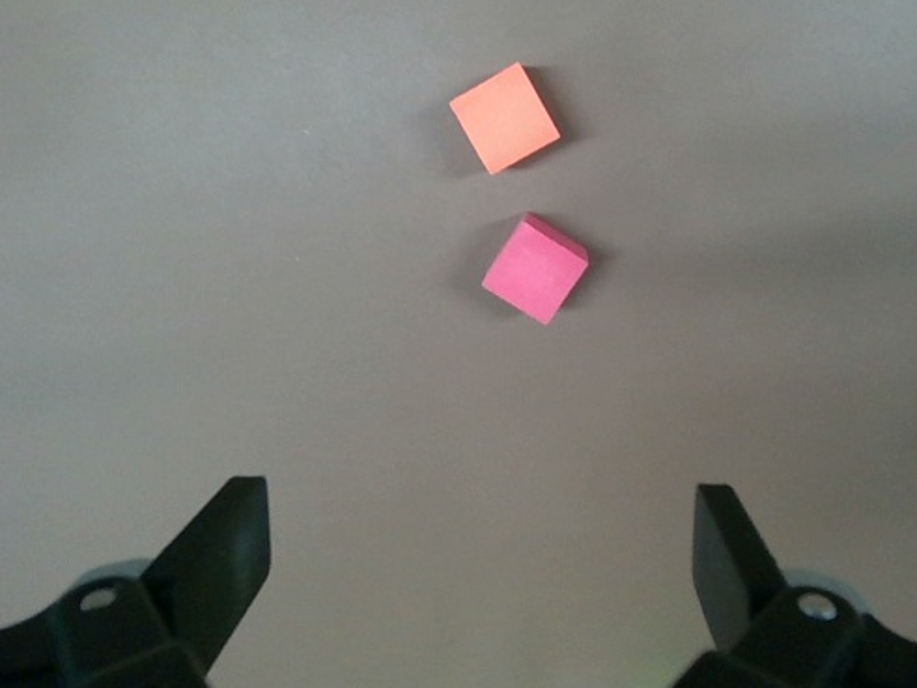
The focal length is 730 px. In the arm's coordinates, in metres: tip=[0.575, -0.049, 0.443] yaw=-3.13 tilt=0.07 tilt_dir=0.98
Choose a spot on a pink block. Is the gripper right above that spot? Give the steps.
Pink block: pixel (536, 268)
Going straight down, the gripper lands at: (537, 252)
Gap right in the image ≈ 0.000 m
Gap up in the image ≈ -0.012 m
Image right, in the arm's axes = (cos(yaw), sin(yaw)) = (cos(-3.13), sin(-3.13)) = (-1.000, -0.012)
Image up, in the arm's axes = (-sin(yaw), cos(yaw)) = (0.012, -1.000)
Move = gap right × image right + gap up × image up = 0.000 × (-1.000, -0.012) + (-0.012) × (0.012, -1.000) = (0.000, 0.012) m
Target = tip + move = (0.575, -0.049) + (0.000, 0.012) = (0.575, -0.037) m
Distance to move = √(0.000² + 0.012²) = 0.012 m
Lined up (within 0.02 m)? 0.012 < 0.02, so yes
